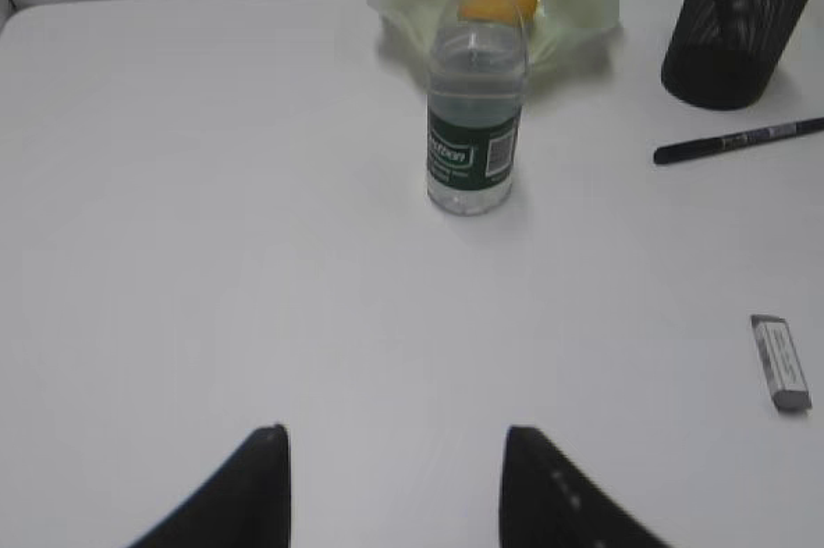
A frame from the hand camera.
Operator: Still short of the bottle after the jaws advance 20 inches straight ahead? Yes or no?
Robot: No
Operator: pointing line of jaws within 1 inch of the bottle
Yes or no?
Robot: No
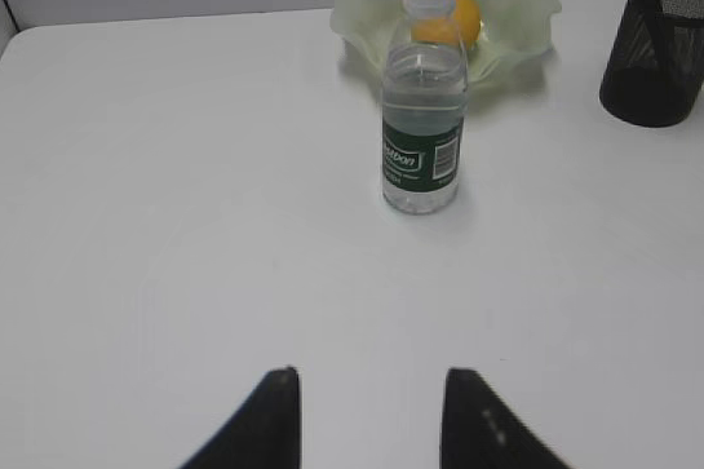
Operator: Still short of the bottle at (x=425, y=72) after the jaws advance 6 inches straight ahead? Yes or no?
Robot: Yes
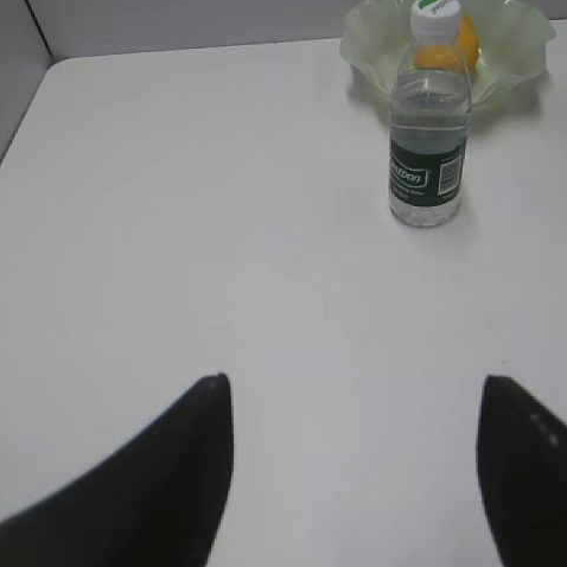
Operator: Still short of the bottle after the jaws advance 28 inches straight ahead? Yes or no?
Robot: No
